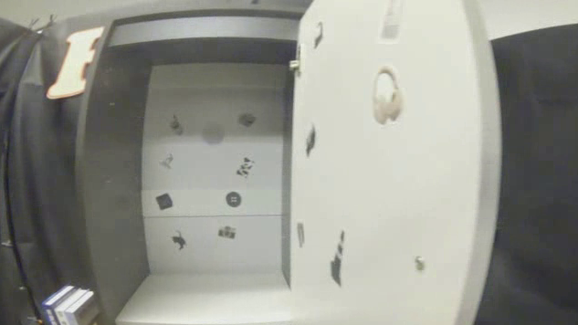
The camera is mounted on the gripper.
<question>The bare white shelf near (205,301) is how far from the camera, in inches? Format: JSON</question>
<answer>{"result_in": 20.7}</answer>
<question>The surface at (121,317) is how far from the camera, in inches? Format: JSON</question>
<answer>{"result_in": 16.5}</answer>
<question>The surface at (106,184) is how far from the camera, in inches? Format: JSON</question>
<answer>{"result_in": 19.7}</answer>
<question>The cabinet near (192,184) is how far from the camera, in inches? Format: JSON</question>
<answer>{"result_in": 29.0}</answer>
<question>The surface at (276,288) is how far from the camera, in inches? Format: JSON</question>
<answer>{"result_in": 24.0}</answer>
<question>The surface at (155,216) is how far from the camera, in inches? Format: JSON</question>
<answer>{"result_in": 28.0}</answer>
